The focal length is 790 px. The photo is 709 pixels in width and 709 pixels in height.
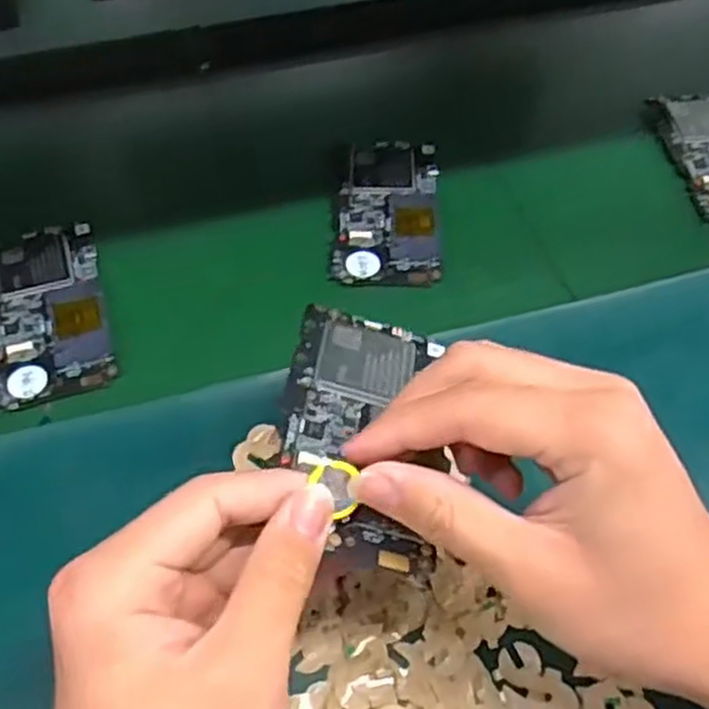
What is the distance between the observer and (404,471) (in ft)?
0.860

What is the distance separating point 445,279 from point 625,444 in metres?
0.244

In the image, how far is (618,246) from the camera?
48.0cm

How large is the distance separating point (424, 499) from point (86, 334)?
0.249 m

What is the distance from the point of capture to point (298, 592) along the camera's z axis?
245 mm

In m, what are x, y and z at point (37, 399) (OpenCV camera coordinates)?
(-0.166, 0.023, 0.414)

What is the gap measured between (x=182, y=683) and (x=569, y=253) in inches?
13.86

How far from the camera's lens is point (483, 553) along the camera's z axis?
251 millimetres

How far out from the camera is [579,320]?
438mm

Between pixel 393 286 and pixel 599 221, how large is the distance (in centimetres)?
13.9

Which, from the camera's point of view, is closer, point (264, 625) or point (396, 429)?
point (264, 625)

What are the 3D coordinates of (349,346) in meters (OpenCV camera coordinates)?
(-0.002, -0.003, 0.341)

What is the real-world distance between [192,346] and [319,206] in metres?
0.129

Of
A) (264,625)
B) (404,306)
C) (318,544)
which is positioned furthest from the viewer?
(404,306)

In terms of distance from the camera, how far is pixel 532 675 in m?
0.330

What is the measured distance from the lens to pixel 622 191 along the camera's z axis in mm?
502

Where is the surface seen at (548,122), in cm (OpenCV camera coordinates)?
(20.9, -25.0, 84.8)

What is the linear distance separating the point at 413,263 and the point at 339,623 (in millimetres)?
218

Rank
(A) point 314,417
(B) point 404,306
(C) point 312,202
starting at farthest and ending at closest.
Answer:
(C) point 312,202, (B) point 404,306, (A) point 314,417

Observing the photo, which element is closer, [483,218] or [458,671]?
[458,671]

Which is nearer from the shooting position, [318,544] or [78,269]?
[318,544]

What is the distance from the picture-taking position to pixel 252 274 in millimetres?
464

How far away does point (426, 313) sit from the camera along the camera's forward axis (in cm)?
45.2
